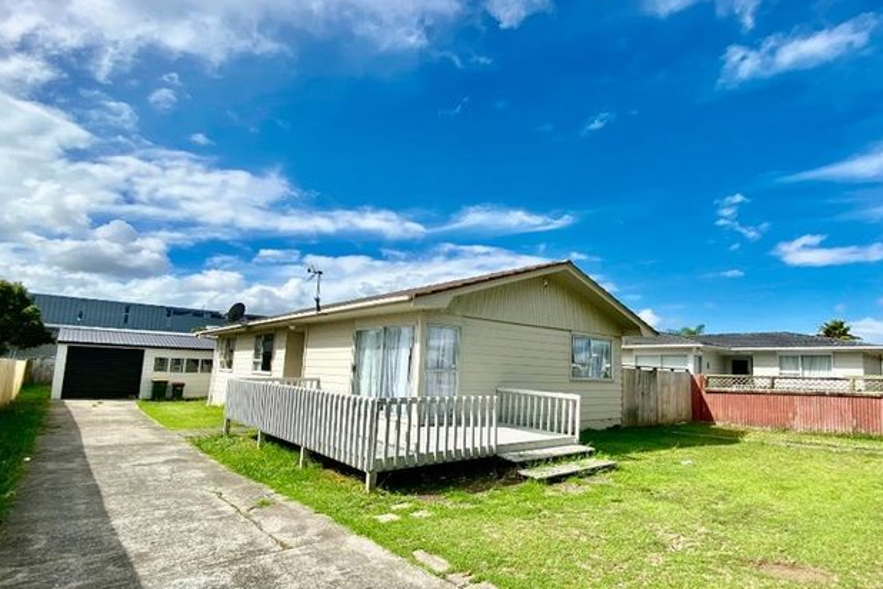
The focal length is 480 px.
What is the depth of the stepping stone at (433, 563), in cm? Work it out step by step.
Edge pixels: (413, 551), (448, 570)
Physical size: about 35.4 cm
Size in pixels = sqrt((448 - 413)^2 + (570 - 551)^2) = 40 px
Distance = focal length * physical size / size in pixels = 480 * 35.4 / 40 = 424.8 cm
